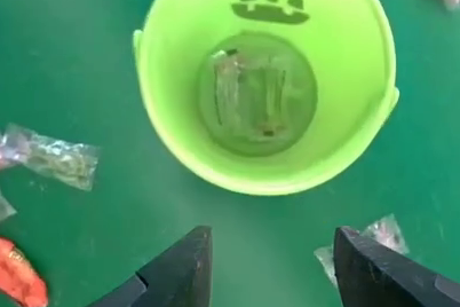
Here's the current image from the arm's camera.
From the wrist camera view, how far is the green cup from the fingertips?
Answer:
23.9 cm
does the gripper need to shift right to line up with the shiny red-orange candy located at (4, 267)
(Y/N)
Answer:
N
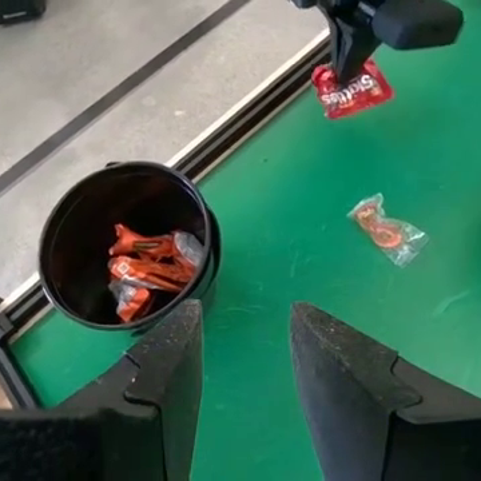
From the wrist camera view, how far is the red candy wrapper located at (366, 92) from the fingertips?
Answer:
41.2 cm
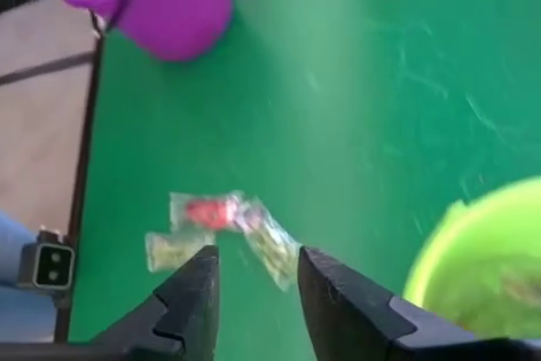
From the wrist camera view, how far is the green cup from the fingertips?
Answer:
22.7 cm
